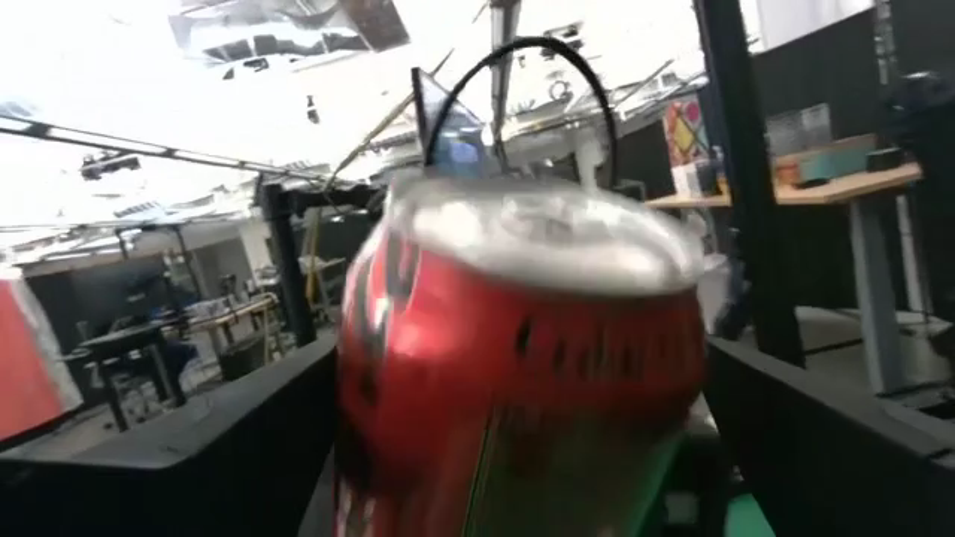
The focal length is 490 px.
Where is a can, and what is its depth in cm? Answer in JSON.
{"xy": [523, 340], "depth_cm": 7.0}
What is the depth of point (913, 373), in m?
2.059
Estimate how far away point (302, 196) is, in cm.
101.4
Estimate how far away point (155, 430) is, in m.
0.063
